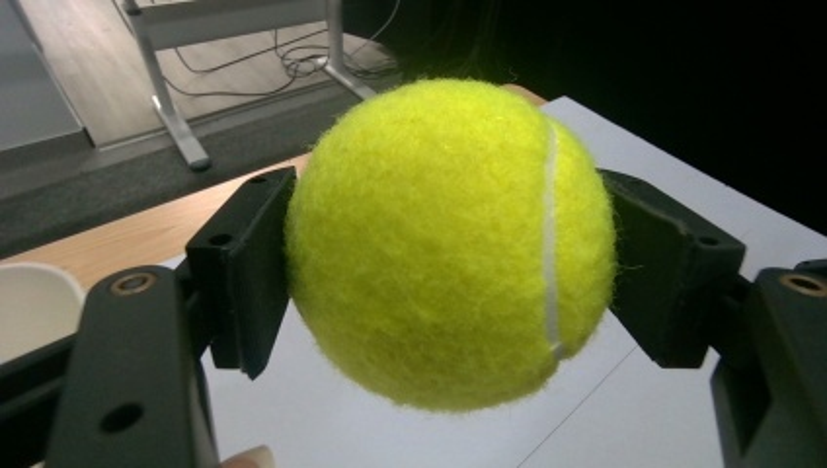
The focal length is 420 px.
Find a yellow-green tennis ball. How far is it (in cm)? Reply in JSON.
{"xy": [451, 229], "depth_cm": 7.2}
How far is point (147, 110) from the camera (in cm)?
173.1
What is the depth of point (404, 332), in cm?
7.6
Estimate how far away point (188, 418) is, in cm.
5.0
